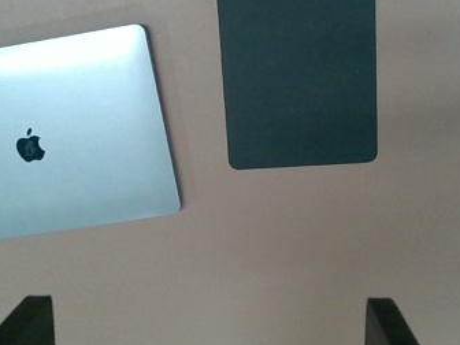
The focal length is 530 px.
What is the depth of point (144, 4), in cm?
55.6
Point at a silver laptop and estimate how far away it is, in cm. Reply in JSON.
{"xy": [26, 138], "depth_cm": 58.1}
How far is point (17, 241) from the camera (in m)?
0.617
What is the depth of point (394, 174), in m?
0.593
